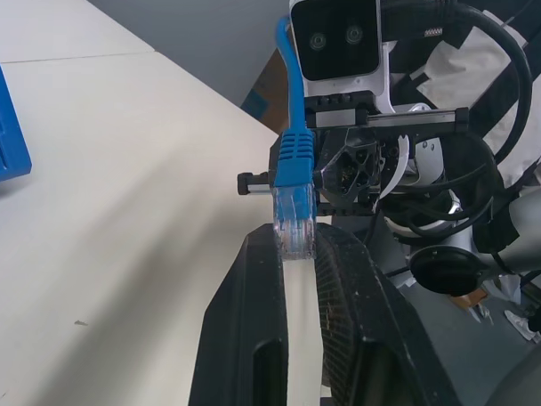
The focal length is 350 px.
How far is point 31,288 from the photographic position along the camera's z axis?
0.189 m

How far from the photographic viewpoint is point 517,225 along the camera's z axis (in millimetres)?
304

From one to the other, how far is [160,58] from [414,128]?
20.46 inches

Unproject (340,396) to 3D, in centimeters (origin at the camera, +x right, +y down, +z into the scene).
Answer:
(1.3, 3.7, 6.6)

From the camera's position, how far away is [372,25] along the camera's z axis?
15.3 cm

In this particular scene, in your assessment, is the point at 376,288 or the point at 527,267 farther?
the point at 527,267

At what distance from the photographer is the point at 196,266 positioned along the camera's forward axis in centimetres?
27.5

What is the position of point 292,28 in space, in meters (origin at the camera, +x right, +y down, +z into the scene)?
(0.010, -0.081, 0.162)

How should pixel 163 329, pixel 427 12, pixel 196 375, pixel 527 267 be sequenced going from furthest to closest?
pixel 527 267 → pixel 163 329 → pixel 427 12 → pixel 196 375

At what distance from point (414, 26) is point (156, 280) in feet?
0.703

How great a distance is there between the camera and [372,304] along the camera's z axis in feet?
0.208

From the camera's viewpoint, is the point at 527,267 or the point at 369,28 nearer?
the point at 369,28

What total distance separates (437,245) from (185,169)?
0.253m

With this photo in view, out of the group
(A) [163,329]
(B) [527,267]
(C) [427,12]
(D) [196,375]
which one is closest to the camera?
(D) [196,375]

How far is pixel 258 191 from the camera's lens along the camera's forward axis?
0.600 feet

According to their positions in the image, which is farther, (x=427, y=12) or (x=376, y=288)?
(x=427, y=12)

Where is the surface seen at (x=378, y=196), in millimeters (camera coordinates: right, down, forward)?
(57, -4, 187)

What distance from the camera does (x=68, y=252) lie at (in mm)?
219

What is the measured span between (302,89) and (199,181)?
252 millimetres

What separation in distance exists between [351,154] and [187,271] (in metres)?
0.167

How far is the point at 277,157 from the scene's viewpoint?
0.385ft

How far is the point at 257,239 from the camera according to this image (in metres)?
0.086

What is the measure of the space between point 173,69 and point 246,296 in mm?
576
